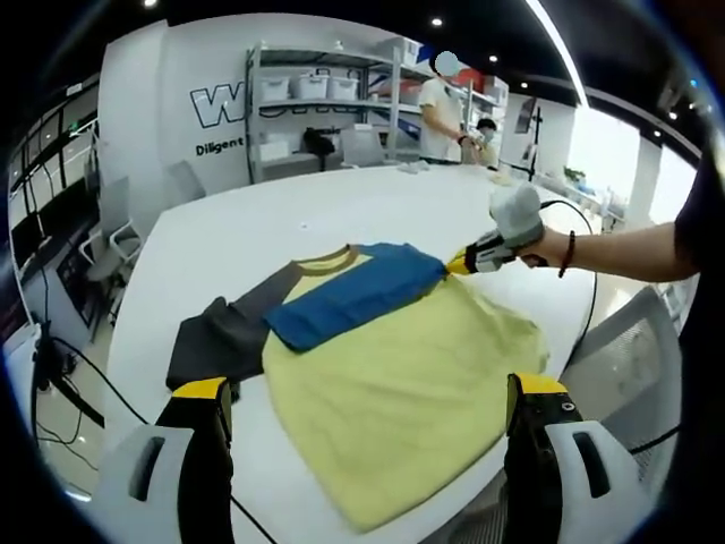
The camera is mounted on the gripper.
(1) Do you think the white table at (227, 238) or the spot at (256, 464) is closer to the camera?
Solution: spot at (256, 464)
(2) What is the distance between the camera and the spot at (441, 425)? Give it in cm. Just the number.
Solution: 20.0
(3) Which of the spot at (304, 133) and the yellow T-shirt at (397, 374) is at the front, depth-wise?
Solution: yellow T-shirt at (397, 374)
